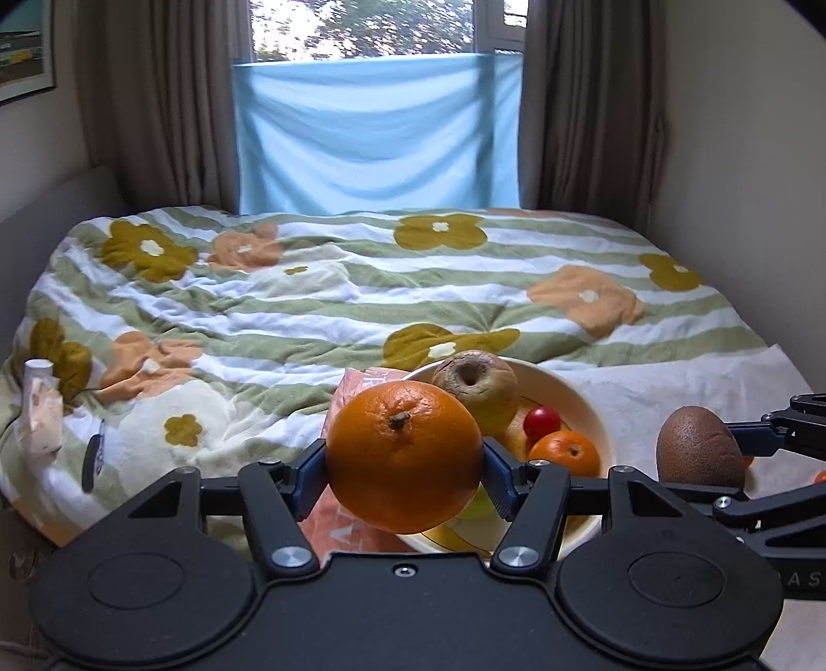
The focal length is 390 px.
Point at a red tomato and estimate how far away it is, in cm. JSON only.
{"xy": [543, 420], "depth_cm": 29.7}
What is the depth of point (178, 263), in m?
0.94
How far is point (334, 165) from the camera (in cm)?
135.8
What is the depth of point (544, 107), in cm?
111.5
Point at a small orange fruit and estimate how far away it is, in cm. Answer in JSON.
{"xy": [569, 448], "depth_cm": 24.9}
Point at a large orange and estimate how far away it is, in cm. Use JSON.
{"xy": [402, 446], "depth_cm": 11.8}
